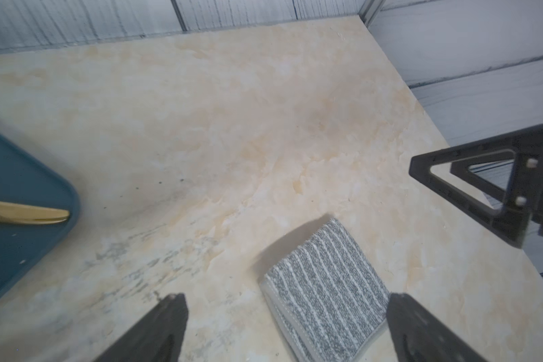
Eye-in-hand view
how far left-right is the square dishcloth at (327, 293) relative to the hand
1. 2.3 in to the right
2. 2.3 in to the left
1

How much further along its pointing direction must the tool tip go to reach the level of the square dishcloth at (327, 293)?
1. 9.0 in
2. 18.5 in
3. 2.1 in
4. 4.4 in
4

